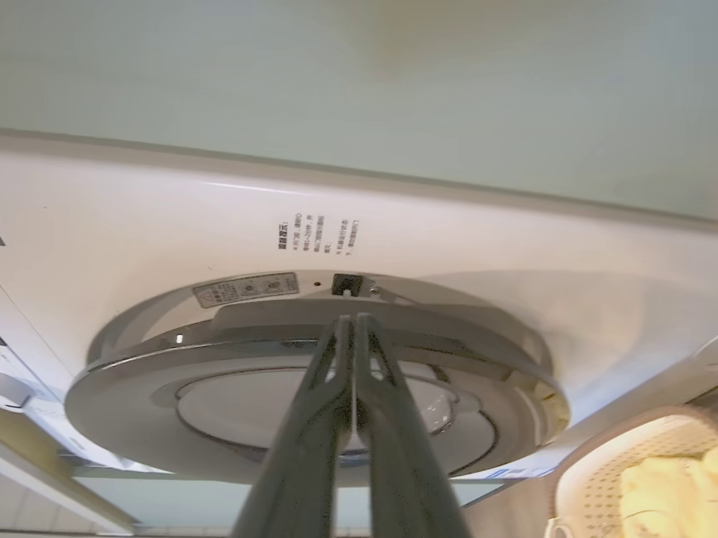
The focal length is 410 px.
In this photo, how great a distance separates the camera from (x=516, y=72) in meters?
0.16

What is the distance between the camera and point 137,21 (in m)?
0.15

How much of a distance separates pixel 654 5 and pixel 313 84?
0.13m

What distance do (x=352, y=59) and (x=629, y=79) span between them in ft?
0.37

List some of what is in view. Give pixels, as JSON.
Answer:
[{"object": "door", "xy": [242, 392]}]

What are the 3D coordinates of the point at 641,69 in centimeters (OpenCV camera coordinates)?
(11.2, -8.0, 15.9)

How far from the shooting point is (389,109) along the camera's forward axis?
0.590ft

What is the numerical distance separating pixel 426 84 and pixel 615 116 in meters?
0.09

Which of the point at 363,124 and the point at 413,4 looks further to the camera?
the point at 363,124

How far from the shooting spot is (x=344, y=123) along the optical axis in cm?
18.6

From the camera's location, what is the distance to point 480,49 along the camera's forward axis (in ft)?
0.52

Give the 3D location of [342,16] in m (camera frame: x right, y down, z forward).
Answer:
(-0.006, -0.093, 0.150)

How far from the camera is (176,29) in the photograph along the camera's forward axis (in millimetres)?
156

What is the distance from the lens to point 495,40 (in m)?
0.15

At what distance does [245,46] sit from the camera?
160 mm

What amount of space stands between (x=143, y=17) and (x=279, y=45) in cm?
5.2

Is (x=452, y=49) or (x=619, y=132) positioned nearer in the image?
(x=452, y=49)
